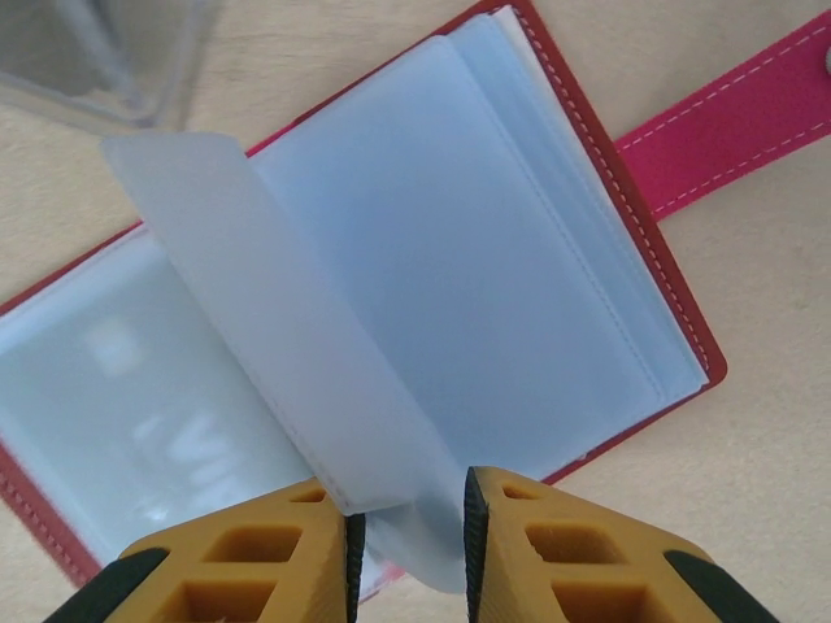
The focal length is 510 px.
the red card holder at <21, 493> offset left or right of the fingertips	Left by 9.2 cm.
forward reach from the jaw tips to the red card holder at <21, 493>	1.6 cm.
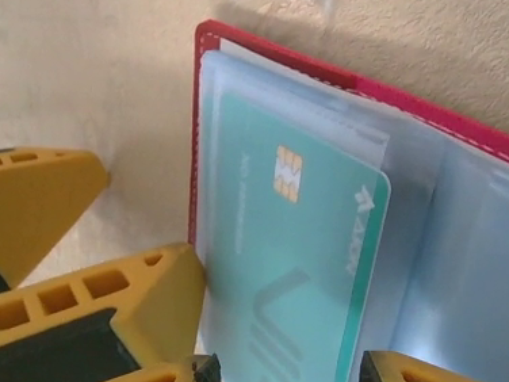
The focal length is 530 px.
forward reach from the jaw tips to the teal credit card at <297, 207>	3.2 cm.
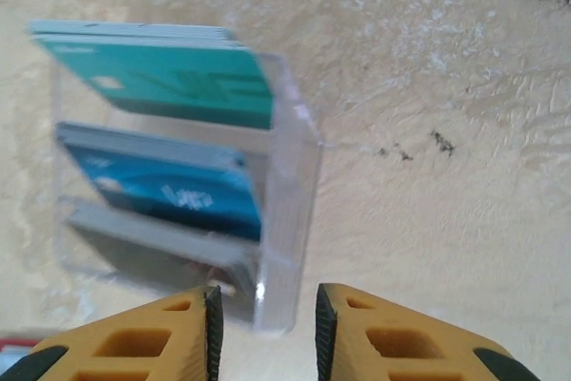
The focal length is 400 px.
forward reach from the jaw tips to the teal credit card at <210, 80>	6.6 cm.
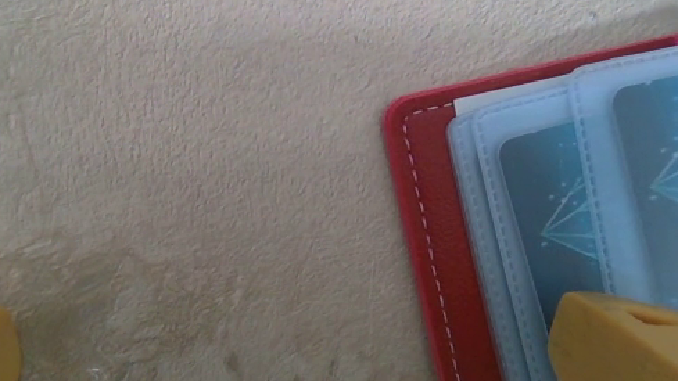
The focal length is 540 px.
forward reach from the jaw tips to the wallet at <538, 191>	0.9 cm.
